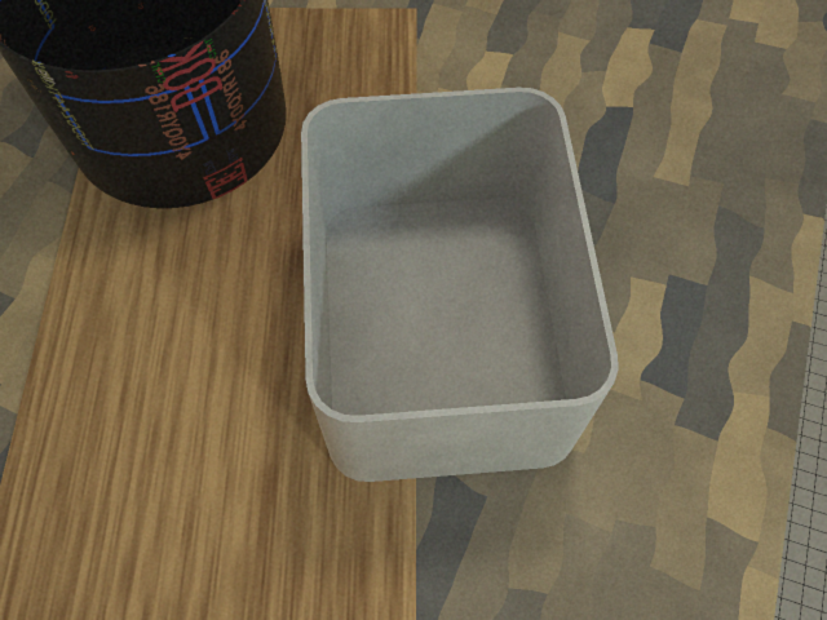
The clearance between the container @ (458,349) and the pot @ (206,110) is 54 millimetres.
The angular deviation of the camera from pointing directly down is 27 deg.
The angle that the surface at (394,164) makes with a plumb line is 0 deg.
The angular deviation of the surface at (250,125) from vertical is 2 deg.
